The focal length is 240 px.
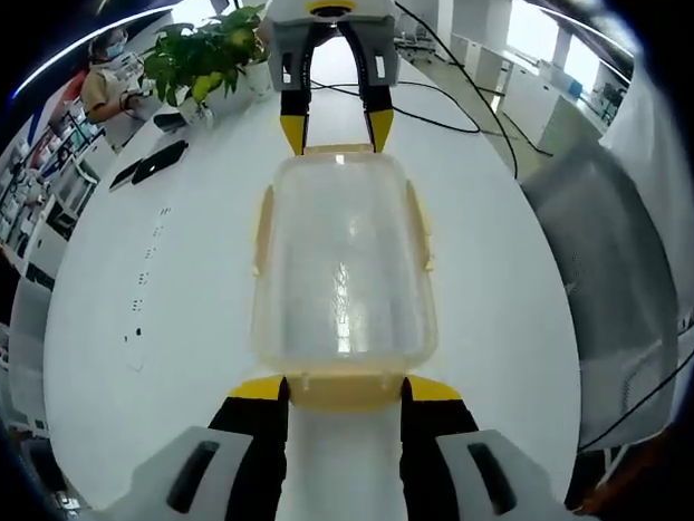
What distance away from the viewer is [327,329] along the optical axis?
171 mm

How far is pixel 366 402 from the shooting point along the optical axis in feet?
0.362

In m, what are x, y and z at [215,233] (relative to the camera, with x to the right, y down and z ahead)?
(-0.176, -0.037, 0.281)

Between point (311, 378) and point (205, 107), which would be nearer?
point (311, 378)

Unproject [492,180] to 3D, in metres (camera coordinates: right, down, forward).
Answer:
(0.232, -0.130, 0.309)

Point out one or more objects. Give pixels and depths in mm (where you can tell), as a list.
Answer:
- white table (194,328): 221 mm
- grey chair (605,282)
- potted plant (205,55)
- person (104,81)
- clear plastic container (343,273)

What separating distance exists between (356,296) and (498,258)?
0.191m

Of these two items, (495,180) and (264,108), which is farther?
(264,108)

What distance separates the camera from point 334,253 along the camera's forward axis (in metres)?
0.194

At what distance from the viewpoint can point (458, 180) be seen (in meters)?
0.307

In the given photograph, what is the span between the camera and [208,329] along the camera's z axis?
0.221 metres

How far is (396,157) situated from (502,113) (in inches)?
112.87

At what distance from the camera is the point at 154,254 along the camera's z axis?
275 millimetres

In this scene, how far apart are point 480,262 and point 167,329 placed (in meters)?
0.386

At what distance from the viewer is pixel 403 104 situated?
0.428 meters

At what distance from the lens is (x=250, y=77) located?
16.11 inches

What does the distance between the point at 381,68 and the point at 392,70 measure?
0.038 feet

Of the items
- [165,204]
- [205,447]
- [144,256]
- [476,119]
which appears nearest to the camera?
[205,447]
